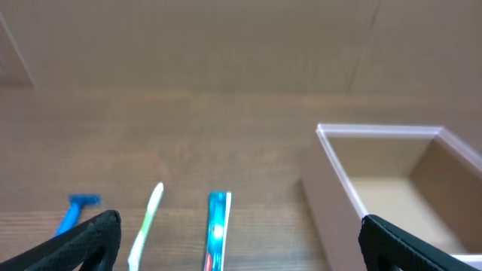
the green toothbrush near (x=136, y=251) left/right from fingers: left: 11.9 centimetres
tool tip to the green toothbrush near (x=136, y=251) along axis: 11.9 centimetres
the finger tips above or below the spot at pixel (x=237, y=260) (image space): above
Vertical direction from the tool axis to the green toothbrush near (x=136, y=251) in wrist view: down
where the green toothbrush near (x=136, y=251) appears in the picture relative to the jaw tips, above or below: below
